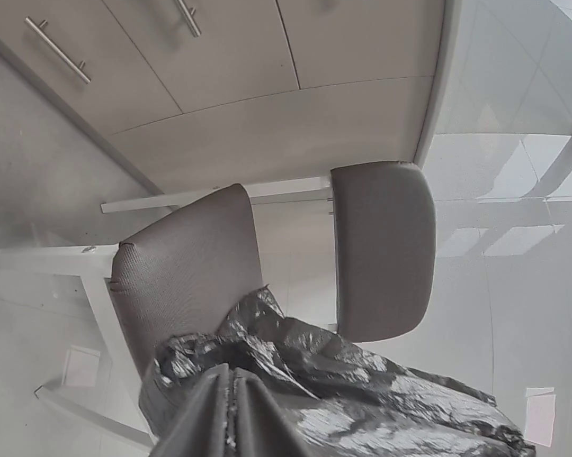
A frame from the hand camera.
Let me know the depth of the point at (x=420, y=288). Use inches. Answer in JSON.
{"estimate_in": 21.9}
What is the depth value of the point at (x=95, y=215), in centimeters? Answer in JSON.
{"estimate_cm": 60.8}
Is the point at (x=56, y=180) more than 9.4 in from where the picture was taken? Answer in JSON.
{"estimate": true}
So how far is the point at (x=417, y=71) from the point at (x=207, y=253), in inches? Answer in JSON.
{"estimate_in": 16.4}
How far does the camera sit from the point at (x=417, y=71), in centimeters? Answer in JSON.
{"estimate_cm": 38.7}
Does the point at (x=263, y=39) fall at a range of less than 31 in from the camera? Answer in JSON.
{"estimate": true}
